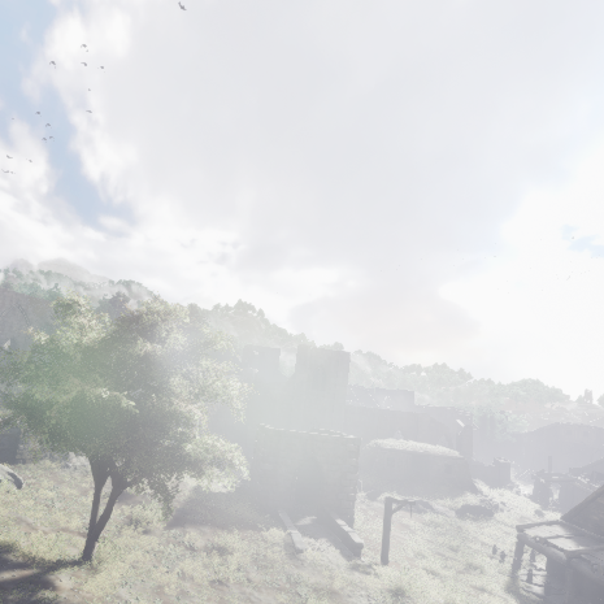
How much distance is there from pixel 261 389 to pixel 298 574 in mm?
29343

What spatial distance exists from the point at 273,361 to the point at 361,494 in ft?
130

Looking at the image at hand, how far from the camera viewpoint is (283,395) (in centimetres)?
4556

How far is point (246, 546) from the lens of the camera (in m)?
17.3

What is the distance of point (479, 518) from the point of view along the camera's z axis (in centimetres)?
3215

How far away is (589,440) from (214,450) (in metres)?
82.9

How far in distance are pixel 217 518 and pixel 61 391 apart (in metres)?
11.9

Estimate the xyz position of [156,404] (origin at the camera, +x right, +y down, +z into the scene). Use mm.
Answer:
(-4705, 3387, 12665)

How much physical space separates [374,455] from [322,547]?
796 inches

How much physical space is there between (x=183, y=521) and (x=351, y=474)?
35.2 feet

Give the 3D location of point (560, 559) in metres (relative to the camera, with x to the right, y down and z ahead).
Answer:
(12.74, 12.98, 20.94)

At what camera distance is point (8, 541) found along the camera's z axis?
13.1 m

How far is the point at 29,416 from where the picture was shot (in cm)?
1199

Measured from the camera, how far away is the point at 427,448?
1579 inches

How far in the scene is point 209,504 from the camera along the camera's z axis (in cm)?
2082

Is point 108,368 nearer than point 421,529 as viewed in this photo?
Yes

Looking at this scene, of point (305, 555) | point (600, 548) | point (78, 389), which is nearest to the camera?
point (78, 389)

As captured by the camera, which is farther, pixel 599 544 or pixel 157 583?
pixel 599 544

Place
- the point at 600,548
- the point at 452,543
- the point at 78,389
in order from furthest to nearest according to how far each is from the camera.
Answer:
1. the point at 452,543
2. the point at 600,548
3. the point at 78,389

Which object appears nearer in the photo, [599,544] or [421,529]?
[599,544]

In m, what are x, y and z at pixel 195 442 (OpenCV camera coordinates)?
(-3.31, 4.42, 12.17)

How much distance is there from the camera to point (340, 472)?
24.9 m

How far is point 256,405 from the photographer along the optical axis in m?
44.5
